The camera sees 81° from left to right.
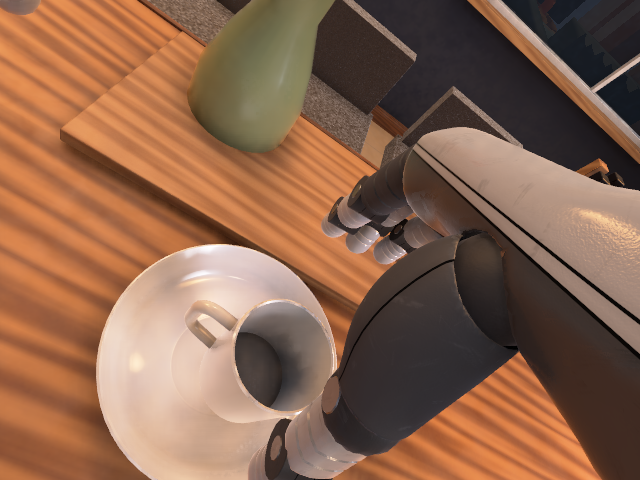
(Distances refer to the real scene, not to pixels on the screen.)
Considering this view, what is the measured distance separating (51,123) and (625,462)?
55.1cm

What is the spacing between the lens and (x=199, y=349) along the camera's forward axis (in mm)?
404

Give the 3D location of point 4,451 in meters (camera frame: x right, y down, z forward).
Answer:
(-0.251, 0.168, 0.298)

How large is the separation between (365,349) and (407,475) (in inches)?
17.94

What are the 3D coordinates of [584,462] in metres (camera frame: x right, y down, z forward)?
(0.468, 0.394, 0.664)

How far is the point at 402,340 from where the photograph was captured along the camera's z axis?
10.4 cm

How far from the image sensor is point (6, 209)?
375mm

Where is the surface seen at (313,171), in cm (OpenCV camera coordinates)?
(-1.0, -11.0, 60.3)

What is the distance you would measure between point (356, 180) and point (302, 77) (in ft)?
0.70

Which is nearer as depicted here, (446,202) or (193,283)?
(446,202)

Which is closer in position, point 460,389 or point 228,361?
point 460,389

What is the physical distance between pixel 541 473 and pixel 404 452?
28.4 centimetres

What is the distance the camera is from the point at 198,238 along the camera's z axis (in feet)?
1.54

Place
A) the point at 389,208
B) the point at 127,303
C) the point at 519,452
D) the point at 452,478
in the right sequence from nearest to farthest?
the point at 389,208
the point at 127,303
the point at 452,478
the point at 519,452

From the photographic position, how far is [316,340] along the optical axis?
1.095 ft

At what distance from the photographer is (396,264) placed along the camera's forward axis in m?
0.12

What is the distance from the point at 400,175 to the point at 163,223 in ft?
1.17

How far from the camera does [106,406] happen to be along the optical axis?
30.1cm

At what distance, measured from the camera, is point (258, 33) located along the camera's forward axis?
43.8 centimetres

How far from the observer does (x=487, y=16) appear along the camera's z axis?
1897mm

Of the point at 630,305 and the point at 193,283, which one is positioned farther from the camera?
the point at 193,283

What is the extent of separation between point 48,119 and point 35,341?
0.850 ft

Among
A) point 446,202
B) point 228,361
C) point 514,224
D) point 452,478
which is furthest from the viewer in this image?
point 452,478
